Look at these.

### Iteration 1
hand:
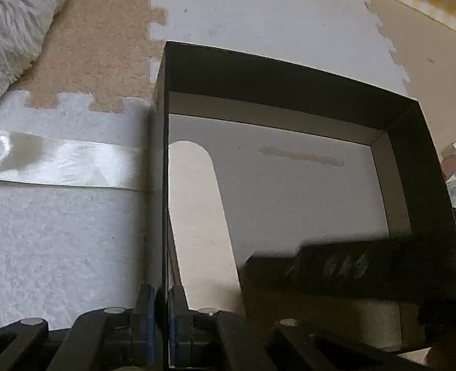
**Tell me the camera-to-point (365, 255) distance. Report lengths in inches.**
5.1 inches

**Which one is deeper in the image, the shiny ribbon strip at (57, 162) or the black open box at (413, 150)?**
the black open box

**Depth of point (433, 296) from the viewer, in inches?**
4.2 inches


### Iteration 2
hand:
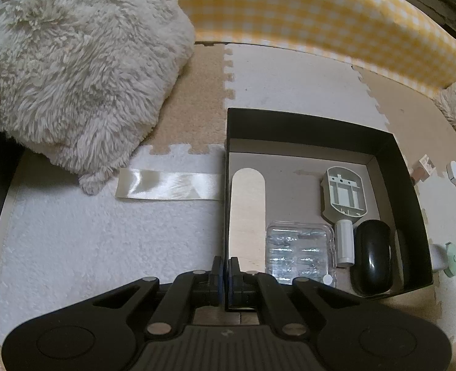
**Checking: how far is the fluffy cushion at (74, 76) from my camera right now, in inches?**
5.9 inches

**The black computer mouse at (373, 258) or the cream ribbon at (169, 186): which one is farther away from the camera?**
the cream ribbon

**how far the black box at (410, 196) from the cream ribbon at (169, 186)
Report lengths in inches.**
10.2 inches

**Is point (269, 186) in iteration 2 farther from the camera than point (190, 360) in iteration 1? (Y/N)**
Y


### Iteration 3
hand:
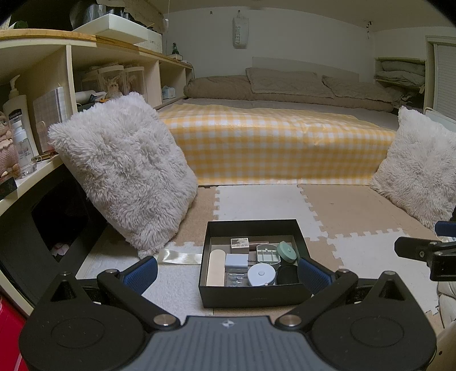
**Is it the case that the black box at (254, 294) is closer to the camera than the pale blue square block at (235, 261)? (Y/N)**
Y

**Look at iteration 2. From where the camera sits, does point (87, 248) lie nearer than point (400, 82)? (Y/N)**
Y

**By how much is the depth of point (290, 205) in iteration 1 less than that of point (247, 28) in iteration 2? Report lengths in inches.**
5.0 inches

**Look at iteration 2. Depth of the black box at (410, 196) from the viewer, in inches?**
7.3 inches

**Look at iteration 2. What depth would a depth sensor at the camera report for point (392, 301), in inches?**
7.2 inches

